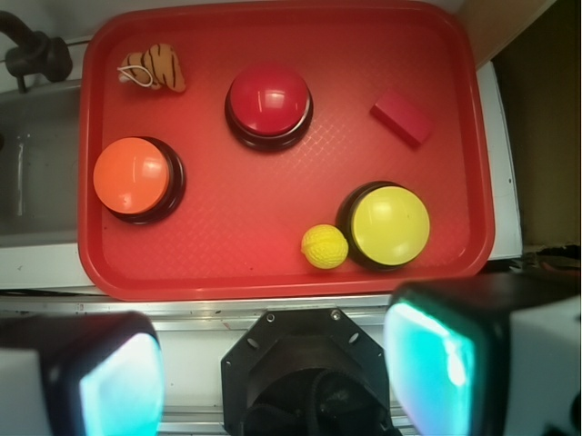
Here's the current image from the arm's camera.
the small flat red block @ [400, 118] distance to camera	0.31 metres.
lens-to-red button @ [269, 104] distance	0.29 metres.
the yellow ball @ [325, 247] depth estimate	0.29 metres.
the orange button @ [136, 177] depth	0.29 metres.
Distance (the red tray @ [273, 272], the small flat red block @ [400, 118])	0.21 metres.
